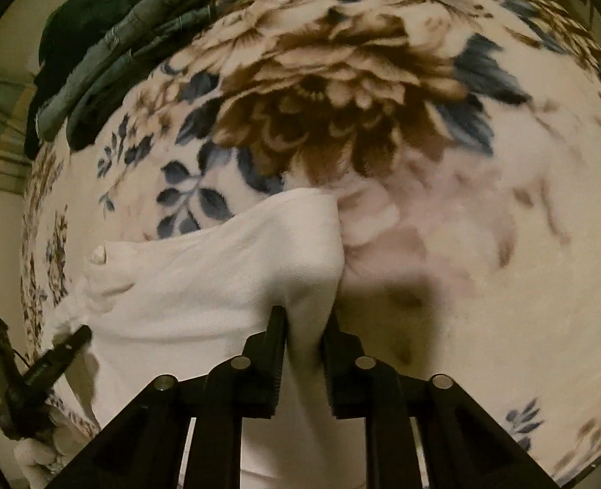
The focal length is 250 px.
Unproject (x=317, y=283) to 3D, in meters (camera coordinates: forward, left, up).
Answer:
(0.104, -0.007, -0.016)

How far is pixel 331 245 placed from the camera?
107 mm

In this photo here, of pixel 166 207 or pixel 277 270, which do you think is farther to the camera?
pixel 166 207

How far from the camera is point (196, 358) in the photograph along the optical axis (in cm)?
12.6

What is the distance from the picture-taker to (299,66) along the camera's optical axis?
0.132 m

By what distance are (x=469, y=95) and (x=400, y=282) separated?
105mm

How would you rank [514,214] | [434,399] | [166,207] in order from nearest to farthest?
[434,399]
[514,214]
[166,207]

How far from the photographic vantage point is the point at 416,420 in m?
0.060

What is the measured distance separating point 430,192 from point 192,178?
141 millimetres

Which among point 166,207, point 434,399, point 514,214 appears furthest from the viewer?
point 166,207

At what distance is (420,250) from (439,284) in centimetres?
1.7

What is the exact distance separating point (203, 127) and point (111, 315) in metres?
0.160

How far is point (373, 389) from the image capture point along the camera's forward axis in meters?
0.062

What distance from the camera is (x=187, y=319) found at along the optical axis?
12.9cm

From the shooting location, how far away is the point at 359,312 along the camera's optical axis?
10.6cm

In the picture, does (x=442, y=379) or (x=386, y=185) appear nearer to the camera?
(x=442, y=379)

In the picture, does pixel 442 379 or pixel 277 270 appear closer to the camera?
pixel 442 379

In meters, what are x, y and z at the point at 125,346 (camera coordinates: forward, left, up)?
(0.151, 0.138, -0.079)

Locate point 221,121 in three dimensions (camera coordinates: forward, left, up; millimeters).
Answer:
(149, 53, 83)

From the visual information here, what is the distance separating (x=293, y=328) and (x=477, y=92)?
0.152m

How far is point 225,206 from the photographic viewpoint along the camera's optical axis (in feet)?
0.454

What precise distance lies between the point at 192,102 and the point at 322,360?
202mm

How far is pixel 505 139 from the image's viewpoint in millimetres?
85
